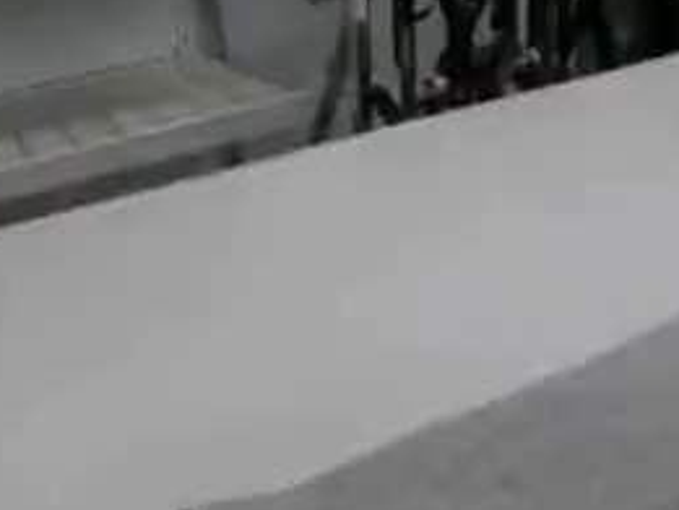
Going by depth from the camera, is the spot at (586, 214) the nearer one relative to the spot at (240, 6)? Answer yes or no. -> yes
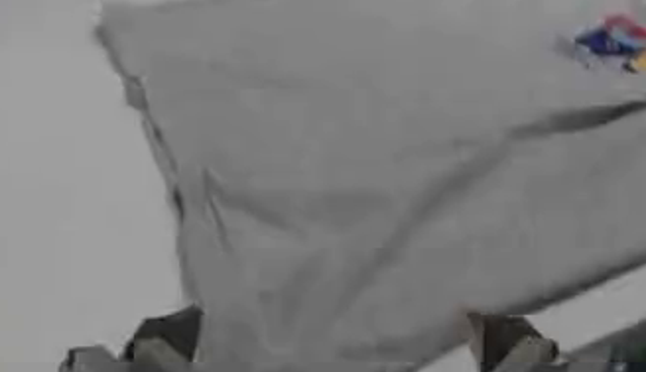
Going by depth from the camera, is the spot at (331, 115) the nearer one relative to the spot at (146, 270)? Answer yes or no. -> no
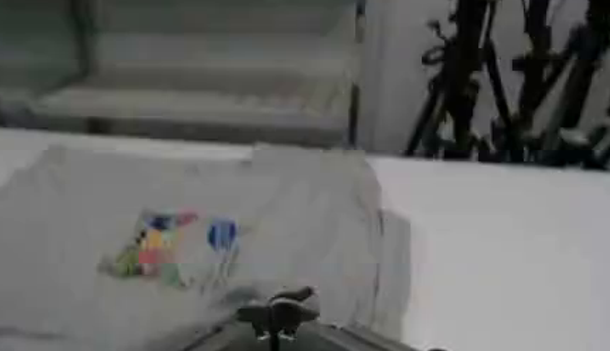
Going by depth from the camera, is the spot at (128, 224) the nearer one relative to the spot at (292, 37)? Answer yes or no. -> yes
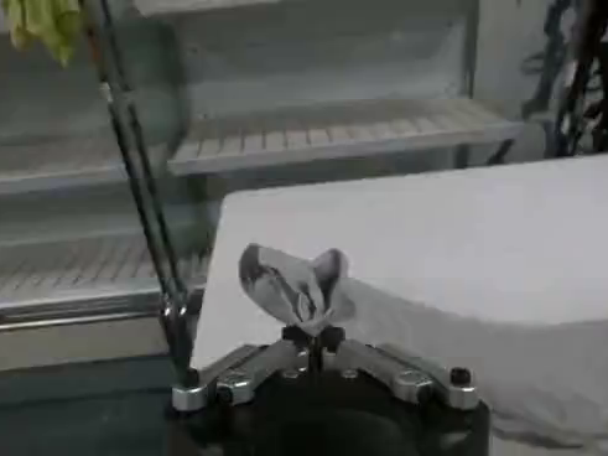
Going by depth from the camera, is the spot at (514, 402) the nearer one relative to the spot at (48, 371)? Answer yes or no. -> yes
